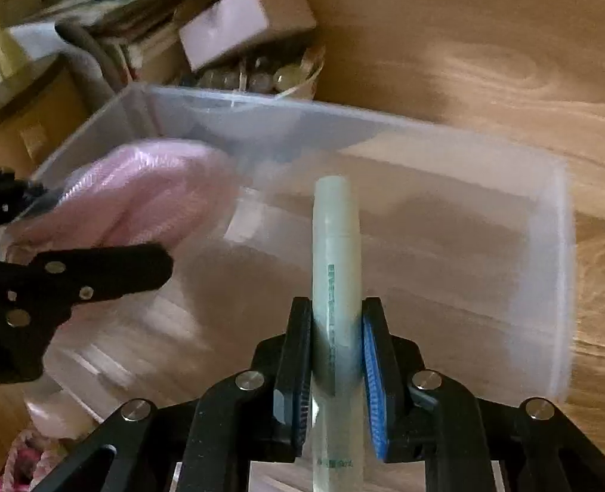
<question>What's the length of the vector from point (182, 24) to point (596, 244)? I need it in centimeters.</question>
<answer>31.9</answer>
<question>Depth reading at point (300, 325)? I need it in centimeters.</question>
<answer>10.4</answer>
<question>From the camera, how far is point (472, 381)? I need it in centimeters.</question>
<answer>15.0</answer>
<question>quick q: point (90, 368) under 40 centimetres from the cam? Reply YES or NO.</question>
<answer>YES</answer>
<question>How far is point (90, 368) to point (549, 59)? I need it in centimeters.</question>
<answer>34.7</answer>
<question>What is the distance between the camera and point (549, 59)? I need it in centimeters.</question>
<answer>18.3</answer>
